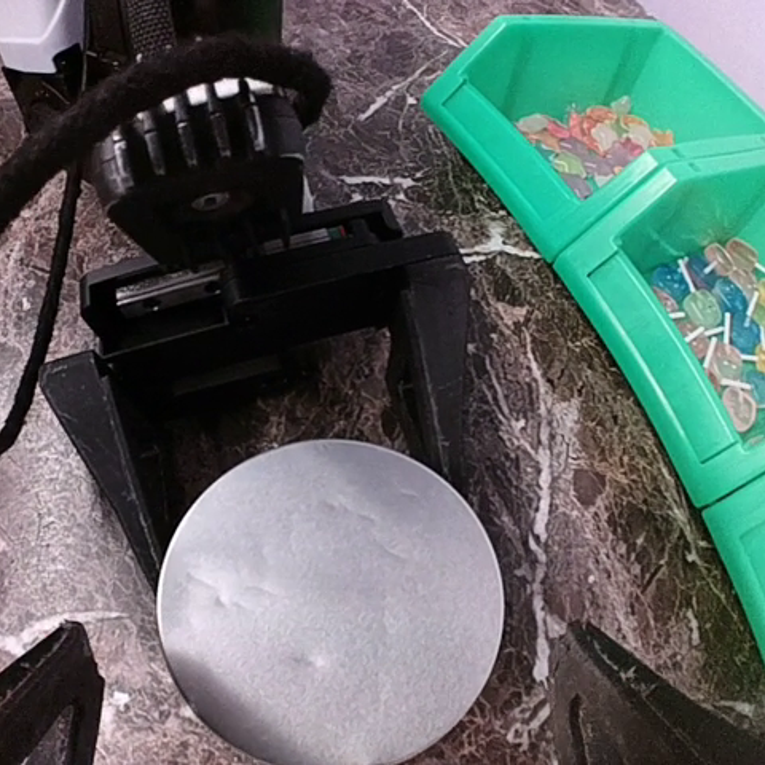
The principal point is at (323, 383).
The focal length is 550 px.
Q: Give the round silver lid's coordinates in the camera frame, in millimeters, with axes x right, y down, z forward.
A: 2, 48, 118
